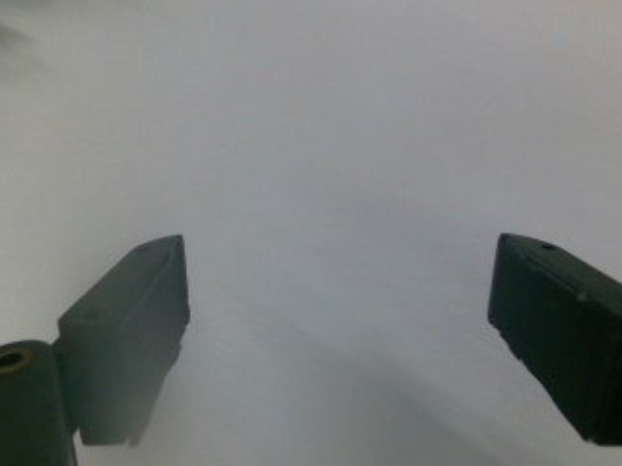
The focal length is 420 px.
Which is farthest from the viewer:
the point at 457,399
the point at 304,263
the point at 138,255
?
the point at 304,263

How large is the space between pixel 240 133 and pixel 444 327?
0.444ft

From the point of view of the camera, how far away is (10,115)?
0.23 m

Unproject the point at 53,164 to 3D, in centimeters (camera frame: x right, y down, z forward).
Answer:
(-12.7, -3.4, 20.3)

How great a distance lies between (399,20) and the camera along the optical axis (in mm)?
286

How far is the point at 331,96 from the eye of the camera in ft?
0.76

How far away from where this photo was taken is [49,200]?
18.8 cm

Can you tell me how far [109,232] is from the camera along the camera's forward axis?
0.578 ft

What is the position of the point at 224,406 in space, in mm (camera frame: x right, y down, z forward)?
(-27, 55, 132)

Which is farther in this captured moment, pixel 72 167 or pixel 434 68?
pixel 434 68

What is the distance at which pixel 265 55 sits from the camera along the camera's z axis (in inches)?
10.29

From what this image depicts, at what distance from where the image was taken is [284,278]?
160 millimetres

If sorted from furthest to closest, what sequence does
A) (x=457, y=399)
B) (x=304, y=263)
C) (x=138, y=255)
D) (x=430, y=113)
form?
(x=430, y=113)
(x=304, y=263)
(x=457, y=399)
(x=138, y=255)

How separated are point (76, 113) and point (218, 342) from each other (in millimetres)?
165

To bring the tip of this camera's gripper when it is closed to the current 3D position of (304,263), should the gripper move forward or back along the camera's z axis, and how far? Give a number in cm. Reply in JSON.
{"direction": "forward", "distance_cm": 5.2}

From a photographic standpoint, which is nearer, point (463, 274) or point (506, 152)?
point (463, 274)

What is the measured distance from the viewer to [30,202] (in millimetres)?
188

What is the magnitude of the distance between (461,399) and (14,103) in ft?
0.89

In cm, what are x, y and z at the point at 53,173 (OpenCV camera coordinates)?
(-12.4, -2.9, 19.9)

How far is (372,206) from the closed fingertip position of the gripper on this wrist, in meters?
0.07

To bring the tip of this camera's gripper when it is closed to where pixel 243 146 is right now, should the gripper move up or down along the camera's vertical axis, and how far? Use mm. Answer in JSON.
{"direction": "up", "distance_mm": 49}

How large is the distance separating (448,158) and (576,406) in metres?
0.14

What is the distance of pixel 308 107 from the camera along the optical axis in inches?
8.92

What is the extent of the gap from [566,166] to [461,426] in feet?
0.44

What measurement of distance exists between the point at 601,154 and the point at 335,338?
157 mm

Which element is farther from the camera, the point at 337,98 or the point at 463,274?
the point at 337,98

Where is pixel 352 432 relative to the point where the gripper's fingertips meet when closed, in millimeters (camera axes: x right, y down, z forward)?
(6, 53, 14)
